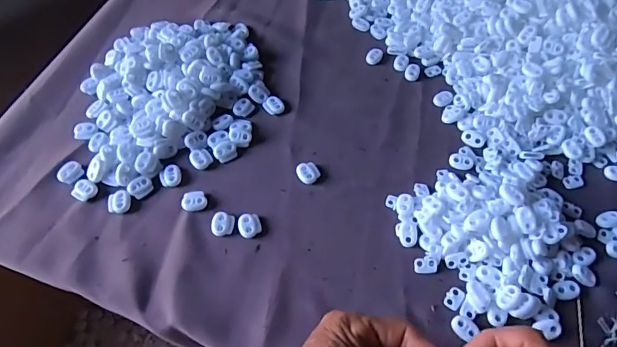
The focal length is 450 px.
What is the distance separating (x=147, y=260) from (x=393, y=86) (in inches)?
11.87

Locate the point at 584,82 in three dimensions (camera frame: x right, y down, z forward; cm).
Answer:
(27.6, -9.1, 44.8)

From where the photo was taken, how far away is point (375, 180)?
1.386 feet

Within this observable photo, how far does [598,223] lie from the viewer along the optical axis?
1.317ft

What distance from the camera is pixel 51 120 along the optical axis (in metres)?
0.455

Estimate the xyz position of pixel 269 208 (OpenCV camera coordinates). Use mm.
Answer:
(-36, 31, 407)

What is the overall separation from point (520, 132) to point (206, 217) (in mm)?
313

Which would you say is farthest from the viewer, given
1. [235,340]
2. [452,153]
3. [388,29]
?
[388,29]

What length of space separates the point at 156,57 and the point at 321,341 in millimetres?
343

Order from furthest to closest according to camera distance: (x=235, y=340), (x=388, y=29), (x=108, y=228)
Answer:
(x=388, y=29), (x=108, y=228), (x=235, y=340)

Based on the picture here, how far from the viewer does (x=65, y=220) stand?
1.319 ft

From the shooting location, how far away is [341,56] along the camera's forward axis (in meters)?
0.506

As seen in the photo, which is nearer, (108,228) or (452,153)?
(108,228)

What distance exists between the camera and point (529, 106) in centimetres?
44.4

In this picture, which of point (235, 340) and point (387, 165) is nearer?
point (235, 340)

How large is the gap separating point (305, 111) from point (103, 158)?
0.201 m

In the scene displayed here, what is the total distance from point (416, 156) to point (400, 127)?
0.123 ft

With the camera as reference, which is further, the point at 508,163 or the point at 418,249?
the point at 508,163

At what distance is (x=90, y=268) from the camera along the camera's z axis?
37.6 cm

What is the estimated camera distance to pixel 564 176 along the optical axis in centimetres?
43.0

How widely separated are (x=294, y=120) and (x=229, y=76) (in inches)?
3.27

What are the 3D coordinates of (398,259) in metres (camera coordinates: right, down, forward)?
(0.077, 0.074, 0.383)

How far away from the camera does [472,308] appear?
14.22 inches
